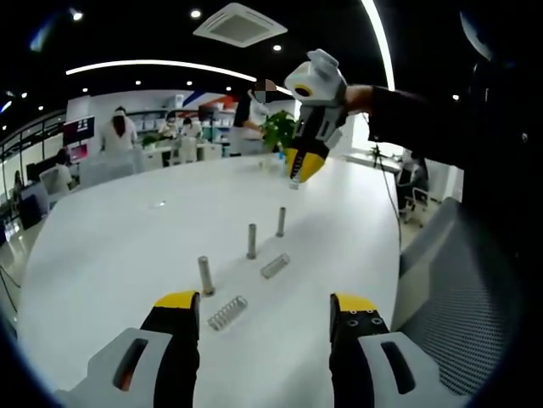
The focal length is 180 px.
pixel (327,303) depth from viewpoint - 20.3 cm
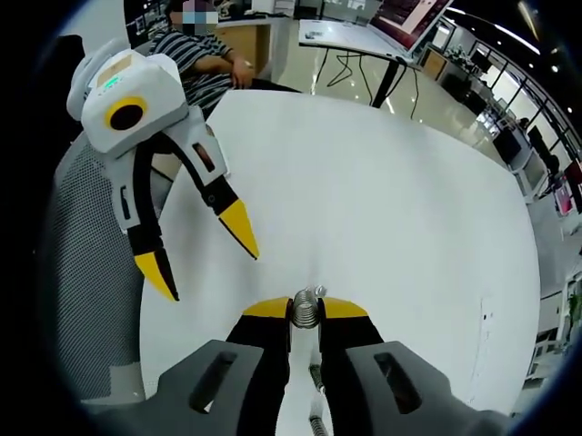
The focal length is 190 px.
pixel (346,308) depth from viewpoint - 8.8 cm
